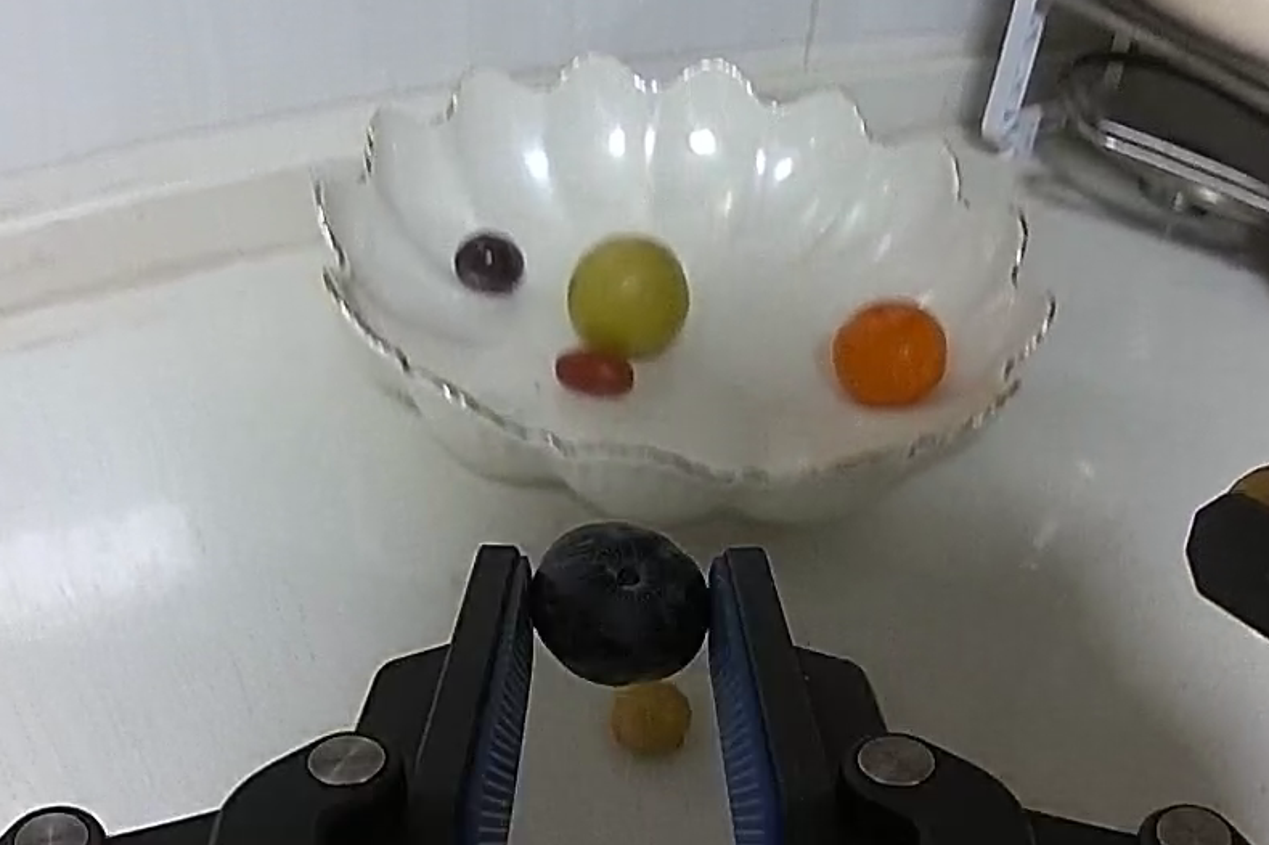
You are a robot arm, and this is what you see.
Operator: Moving the dark blueberry and the small red fruit located at (595,371) only sideways so that one eclipses the other as seen from the camera, which does the eclipsing, the small red fruit located at (595,371) or the dark blueberry?
Robot: the dark blueberry
Operator: If the camera moved only as far as the green fruit located at (627,294) is away, would it still fall short of the dark blueberry?
Robot: no
Operator: In top-left-origin pixel coordinates, is the y of the dark grape located at (490,262) minus the y of the dark blueberry positive or negative?
Robot: negative
